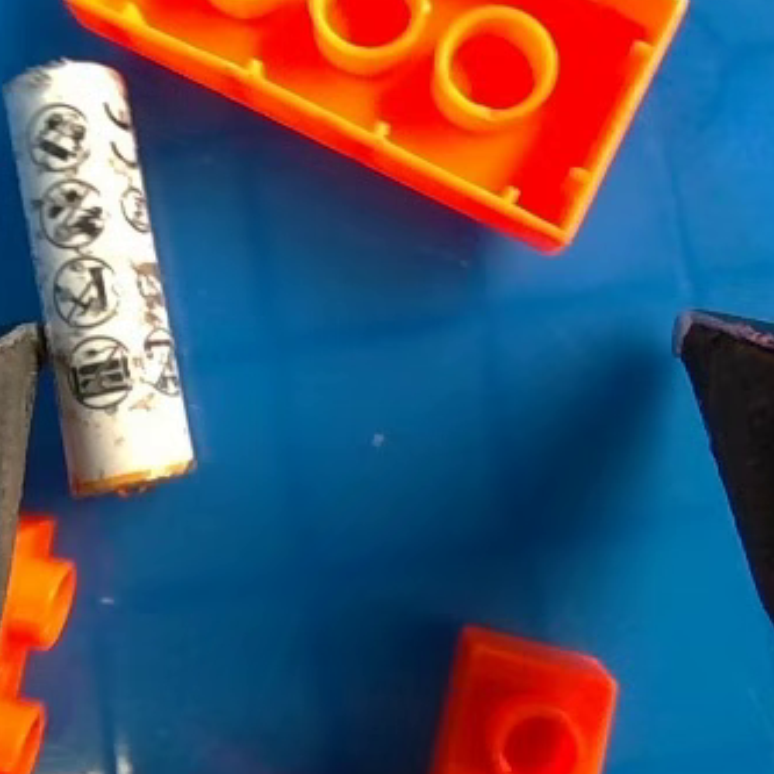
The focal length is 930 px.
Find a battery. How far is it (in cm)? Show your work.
Pixel: (122, 405)
Edge pixels: (63, 61), (135, 490)
Apparent size = sqrt((135 - 63)^2 + (490 - 61)^2) = 435 px
Real size: about 4.7 cm
Depth = focal length * real size / apparent size = 930 * 4.7 / 435 = 10.0 cm
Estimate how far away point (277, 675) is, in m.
0.105
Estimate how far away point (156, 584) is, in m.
0.106
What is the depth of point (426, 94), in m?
0.101
